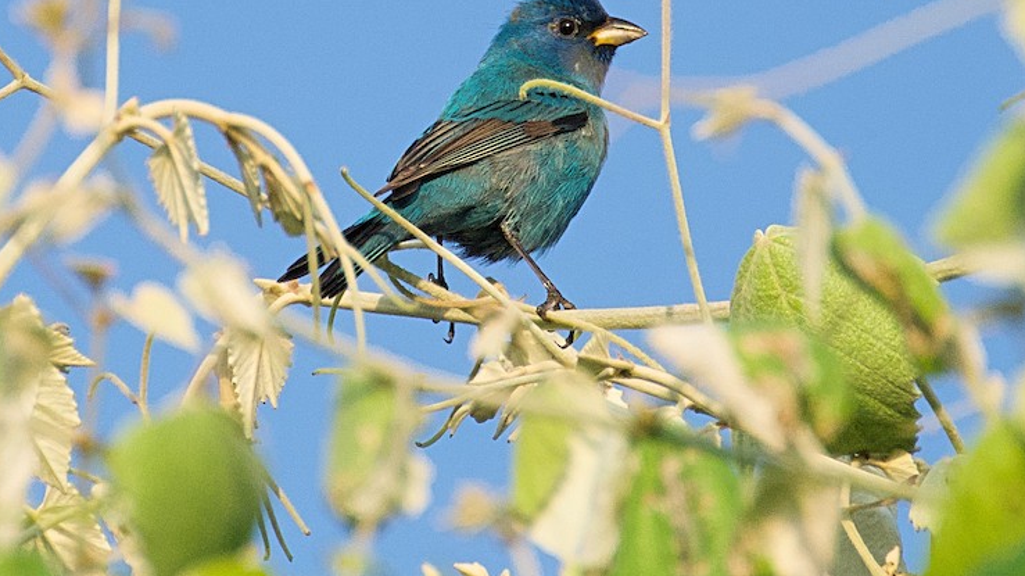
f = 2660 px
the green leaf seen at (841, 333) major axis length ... 7 cm
